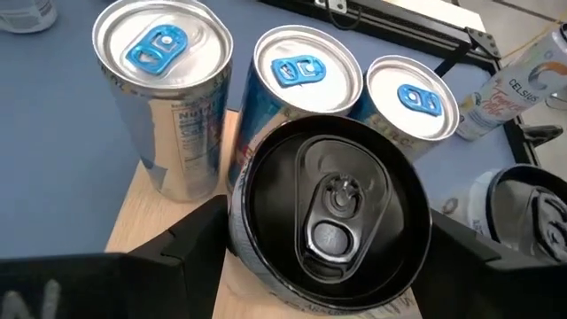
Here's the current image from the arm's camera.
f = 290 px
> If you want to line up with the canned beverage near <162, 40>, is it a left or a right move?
Left
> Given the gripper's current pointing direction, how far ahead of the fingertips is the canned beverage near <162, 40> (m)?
0.03 m
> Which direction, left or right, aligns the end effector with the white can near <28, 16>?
Left
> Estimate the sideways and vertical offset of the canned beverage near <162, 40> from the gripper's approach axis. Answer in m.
Left: 0.06 m, up: 0.06 m
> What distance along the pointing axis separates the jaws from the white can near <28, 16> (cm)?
21 cm
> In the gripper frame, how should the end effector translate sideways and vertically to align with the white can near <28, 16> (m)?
Left: 0.26 m, up: 0.09 m
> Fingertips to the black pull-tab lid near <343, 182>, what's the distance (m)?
0.03 m
